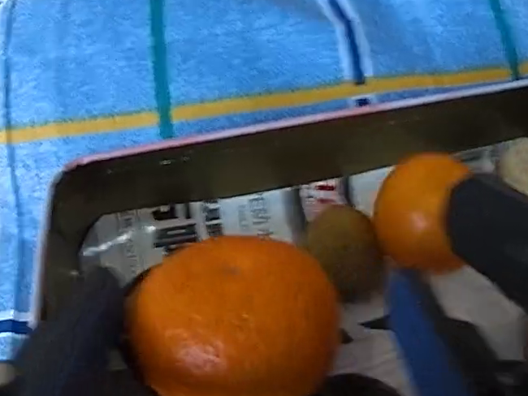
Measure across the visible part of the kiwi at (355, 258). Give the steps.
True size ≈ 3.1 cm
Edges: (321, 212), (378, 288)
Size in pixels = √((378 - 321)² + (288 - 212)²) = 95 px
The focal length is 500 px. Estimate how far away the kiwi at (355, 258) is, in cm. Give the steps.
Distance = focal length · true size / size in pixels = 500 · 3.1 / 95 = 16.3 cm
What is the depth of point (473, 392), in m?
0.063
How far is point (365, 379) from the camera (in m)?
0.113
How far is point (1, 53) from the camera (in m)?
0.194
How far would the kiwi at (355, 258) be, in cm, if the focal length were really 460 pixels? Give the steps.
Distance = focal length · true size / size in pixels = 460 · 3.1 / 95 = 15.0 cm
